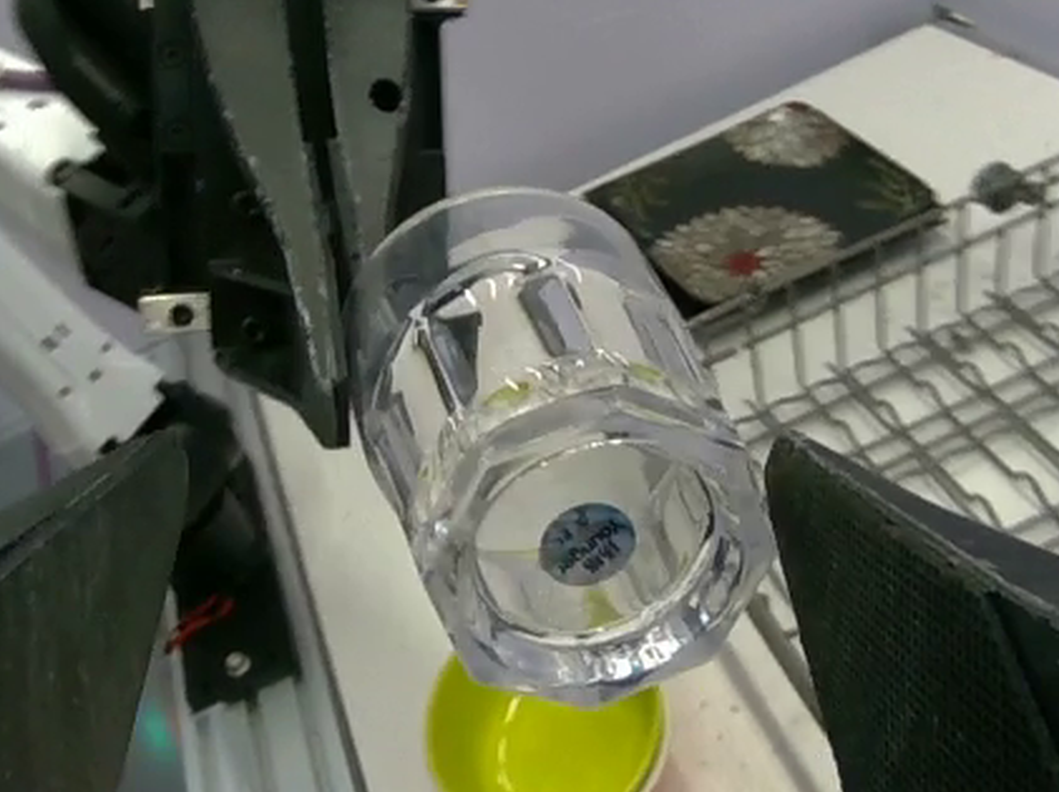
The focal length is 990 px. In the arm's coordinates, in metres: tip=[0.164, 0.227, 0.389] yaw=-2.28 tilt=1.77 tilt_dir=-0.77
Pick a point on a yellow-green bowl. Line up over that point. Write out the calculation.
Yellow-green bowl: at (544, 778)
Spot straight below the gripper: (468, 423)
Gap right in the picture ≈ -0.077 m (measured in the arm's xy plane; from this camera angle, the point appears right of the landing spot)
Gap up in the picture ≈ 0.128 m (measured in the arm's xy plane; from this camera angle, the point appears below the landing spot)
Picture right, in the arm's axes = (cos(yaw), sin(yaw)) = (cos(-2.28), sin(-2.28)) = (-0.651, -0.759)
Picture up, in the arm's axes = (-sin(yaw), cos(yaw)) = (0.759, -0.651)
Move = gap right × picture right + gap up × picture up = -0.077 × (-0.651, -0.759) + 0.128 × (0.759, -0.651) = (0.147, -0.025) m
Target = tip + move = (0.164, 0.227) + (0.147, -0.025) = (0.311, 0.202) m
Length of the move = √(0.147² + (-0.025)²) = 0.149 m
Already lined up (within 0.02 m)? 0.149 ≥ 0.02, so no
